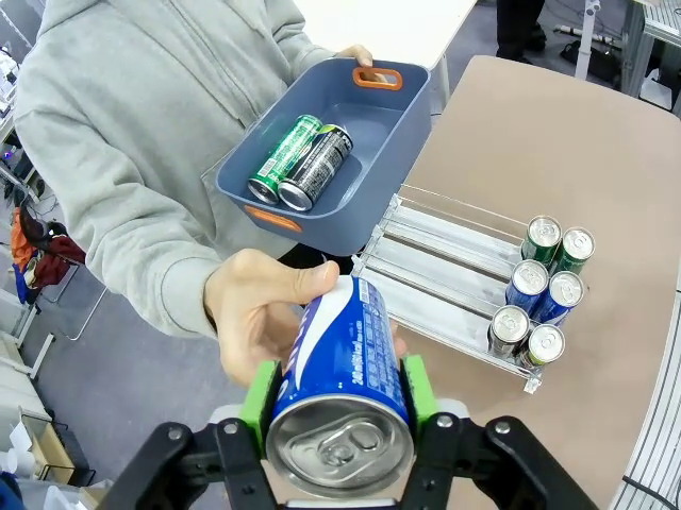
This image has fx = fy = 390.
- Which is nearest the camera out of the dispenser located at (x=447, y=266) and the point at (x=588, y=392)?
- The point at (x=588, y=392), I think.
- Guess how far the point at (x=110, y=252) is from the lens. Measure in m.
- Its depth is about 0.373 metres.
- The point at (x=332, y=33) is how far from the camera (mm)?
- Maybe 1112 millimetres.
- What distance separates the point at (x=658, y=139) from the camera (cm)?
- The camera is 64.3 centimetres from the point at (x=658, y=139).
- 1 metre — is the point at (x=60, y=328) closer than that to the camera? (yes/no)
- no
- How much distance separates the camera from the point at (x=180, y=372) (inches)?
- Estimated at 67.7 inches.
